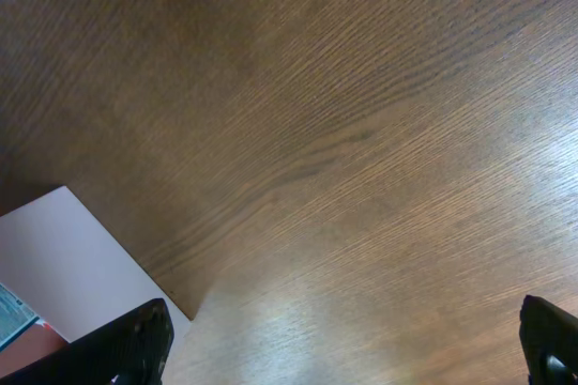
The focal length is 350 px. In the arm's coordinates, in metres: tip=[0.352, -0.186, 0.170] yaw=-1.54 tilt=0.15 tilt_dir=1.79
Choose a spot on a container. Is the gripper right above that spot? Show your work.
Container: at (62, 262)
Where the gripper would land: (373, 132)
Error right in the image ≈ -0.256 m
Error up in the image ≈ -0.110 m
Image right, in the arm's axes = (cos(yaw), sin(yaw)) = (cos(-1.54), sin(-1.54)) = (0.031, -1.000)
Image up, in the arm's axes = (-sin(yaw), cos(yaw)) = (1.000, 0.031)
Move = error right × image right + error up × image up = -0.256 × (0.031, -1.000) + (-0.110) × (1.000, 0.031) = (-0.118, 0.253) m
Target = tip + move = (0.352, -0.186) + (-0.118, 0.253) = (0.234, 0.067) m
Distance to move = √((-0.118)² + 0.253²) = 0.279 m
Lined up (within 0.02 m)? 0.279 ≥ 0.02, so no
